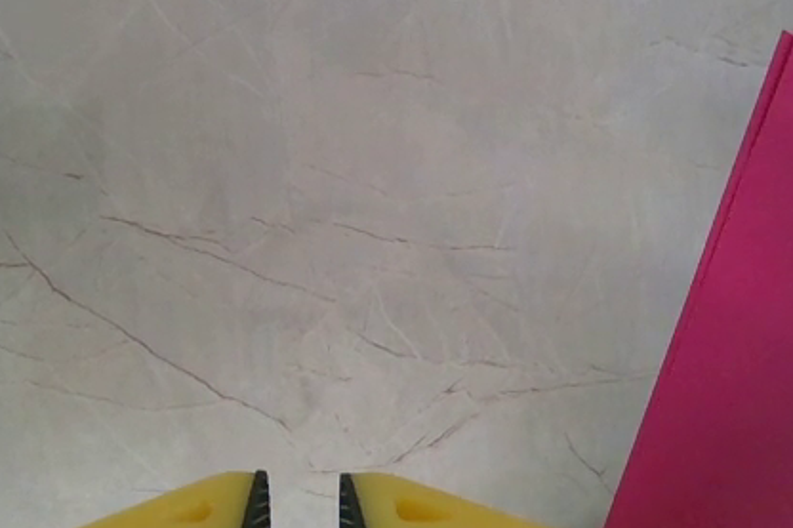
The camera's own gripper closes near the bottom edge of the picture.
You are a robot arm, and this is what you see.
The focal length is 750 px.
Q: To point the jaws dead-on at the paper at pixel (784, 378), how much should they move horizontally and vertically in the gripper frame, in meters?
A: Move the gripper 0.132 m right and 0.053 m down.
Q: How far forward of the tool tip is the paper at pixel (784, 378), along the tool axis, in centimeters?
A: About 9.5 cm.
